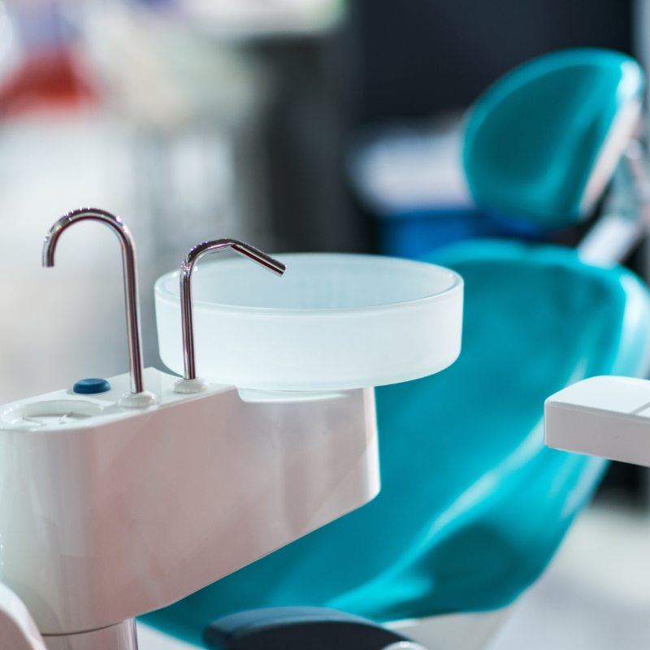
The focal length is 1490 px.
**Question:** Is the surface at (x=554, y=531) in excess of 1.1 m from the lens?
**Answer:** yes

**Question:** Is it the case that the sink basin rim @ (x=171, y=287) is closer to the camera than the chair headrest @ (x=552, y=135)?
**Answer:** yes

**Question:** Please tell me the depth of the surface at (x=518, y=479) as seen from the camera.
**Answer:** 1.54 m

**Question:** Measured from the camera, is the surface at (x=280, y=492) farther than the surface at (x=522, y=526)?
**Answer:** no

